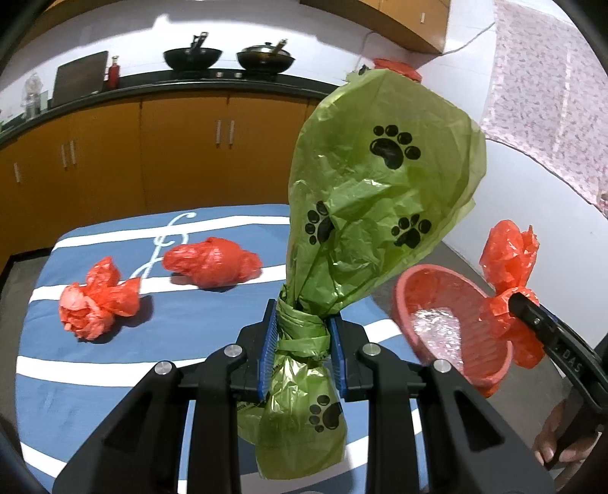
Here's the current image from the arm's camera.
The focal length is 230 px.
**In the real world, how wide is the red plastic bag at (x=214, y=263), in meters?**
0.063 meters, roughly.

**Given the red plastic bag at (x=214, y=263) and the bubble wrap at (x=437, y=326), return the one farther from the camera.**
Looks like the bubble wrap.

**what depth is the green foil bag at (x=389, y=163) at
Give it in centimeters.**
It's about 7.1 centimeters away.

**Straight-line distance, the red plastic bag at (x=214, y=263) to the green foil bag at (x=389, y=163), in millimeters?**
Around 242 millimeters.

